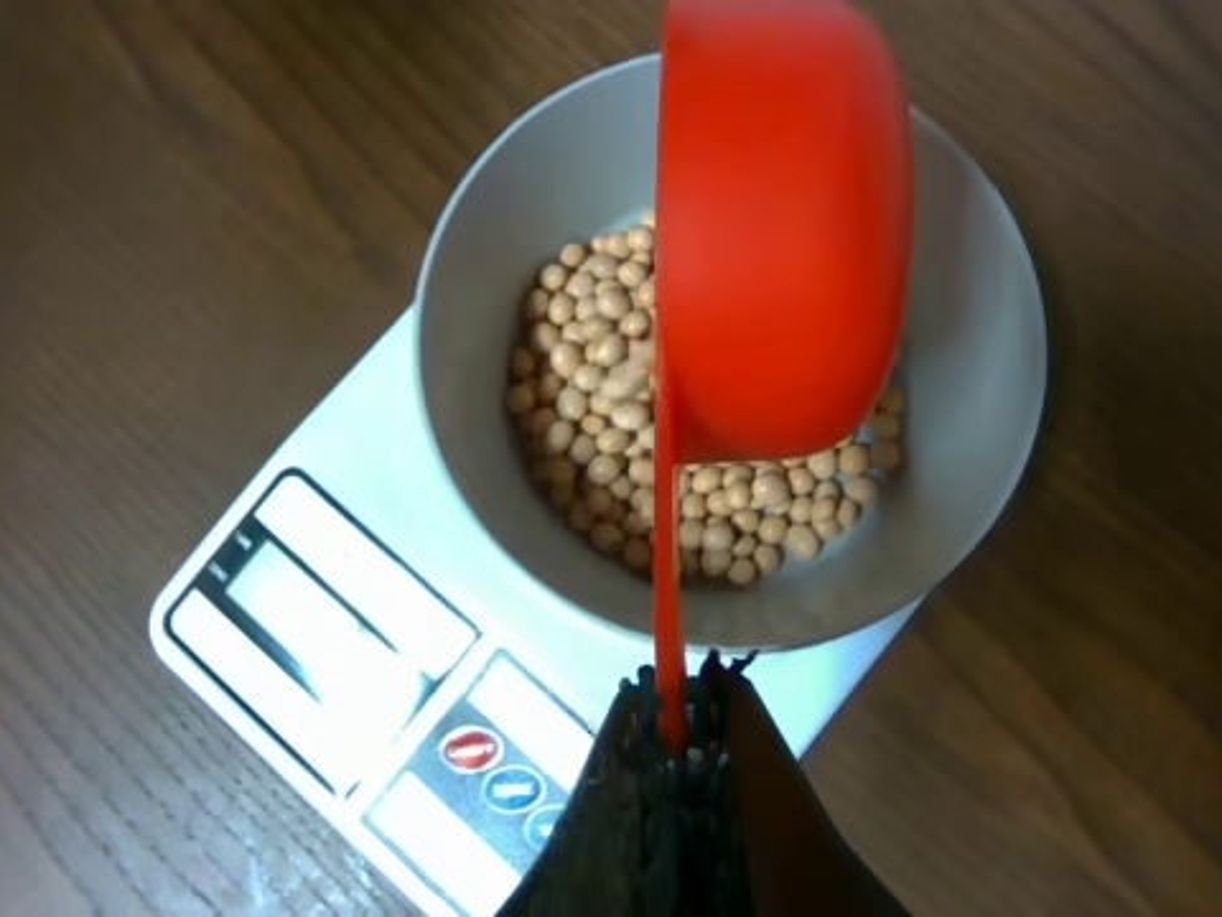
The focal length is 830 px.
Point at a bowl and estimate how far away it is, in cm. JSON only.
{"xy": [558, 179], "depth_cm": 17.8}
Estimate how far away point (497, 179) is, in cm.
16.8
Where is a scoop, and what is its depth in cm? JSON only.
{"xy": [785, 143], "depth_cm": 9.0}
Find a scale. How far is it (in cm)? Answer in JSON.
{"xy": [411, 678], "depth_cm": 21.0}
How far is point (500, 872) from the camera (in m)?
0.204
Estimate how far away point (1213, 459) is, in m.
0.241
